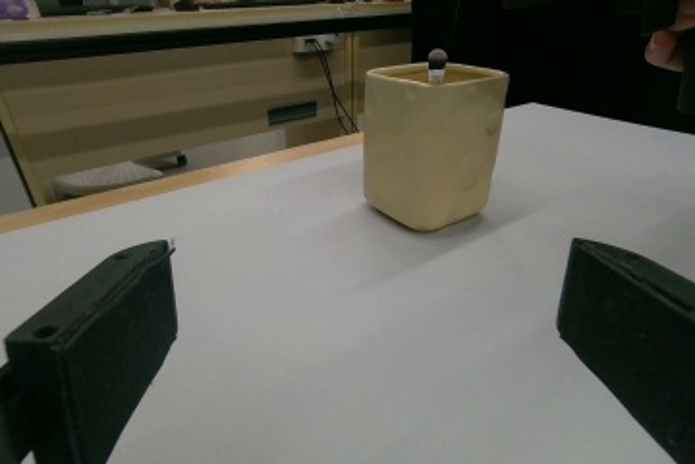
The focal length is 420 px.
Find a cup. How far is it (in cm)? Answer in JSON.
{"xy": [433, 145], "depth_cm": 28.0}
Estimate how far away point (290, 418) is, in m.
0.185
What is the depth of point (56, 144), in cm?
123.6
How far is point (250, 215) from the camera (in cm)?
35.6
